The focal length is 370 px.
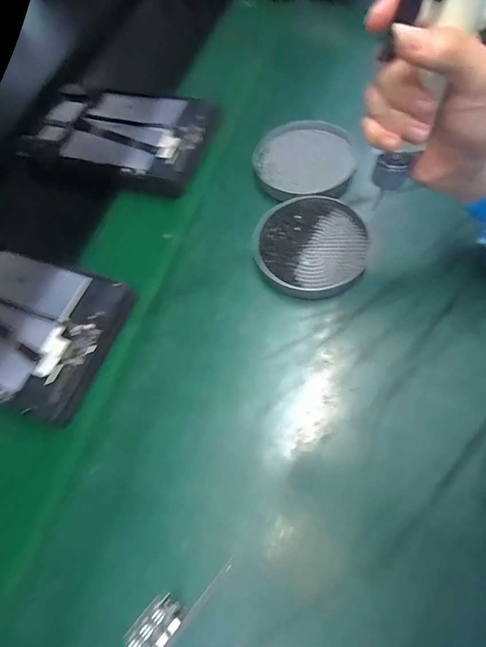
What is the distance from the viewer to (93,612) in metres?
0.278

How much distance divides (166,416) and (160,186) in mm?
274

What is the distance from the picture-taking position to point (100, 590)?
28.3 cm

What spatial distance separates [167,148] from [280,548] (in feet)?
1.474

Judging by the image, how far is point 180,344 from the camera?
1.198ft

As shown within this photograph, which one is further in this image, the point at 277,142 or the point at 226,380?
the point at 277,142

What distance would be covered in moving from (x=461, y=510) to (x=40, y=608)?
0.335m

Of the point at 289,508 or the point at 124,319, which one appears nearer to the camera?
the point at 289,508

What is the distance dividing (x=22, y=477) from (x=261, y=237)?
315 millimetres

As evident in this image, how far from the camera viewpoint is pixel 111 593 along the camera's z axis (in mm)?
282

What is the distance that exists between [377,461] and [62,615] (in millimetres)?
273

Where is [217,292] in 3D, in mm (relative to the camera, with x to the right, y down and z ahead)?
(-26, -32, 384)

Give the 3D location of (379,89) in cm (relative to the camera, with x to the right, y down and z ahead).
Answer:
(9.0, -15.5, 24.5)

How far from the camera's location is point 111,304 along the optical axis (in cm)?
37.6

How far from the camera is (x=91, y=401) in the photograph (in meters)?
0.340

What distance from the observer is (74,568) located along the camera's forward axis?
11.41 inches

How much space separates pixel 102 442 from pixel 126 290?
0.150 m

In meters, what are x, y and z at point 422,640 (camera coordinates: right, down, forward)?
(0.128, 0.226, 0.263)

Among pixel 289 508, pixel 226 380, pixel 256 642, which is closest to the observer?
pixel 256 642

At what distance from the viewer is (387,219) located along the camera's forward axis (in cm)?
36.7

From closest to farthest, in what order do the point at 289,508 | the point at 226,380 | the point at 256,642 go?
the point at 256,642
the point at 289,508
the point at 226,380

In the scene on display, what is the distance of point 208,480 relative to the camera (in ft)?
1.055

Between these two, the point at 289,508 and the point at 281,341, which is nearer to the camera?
the point at 289,508
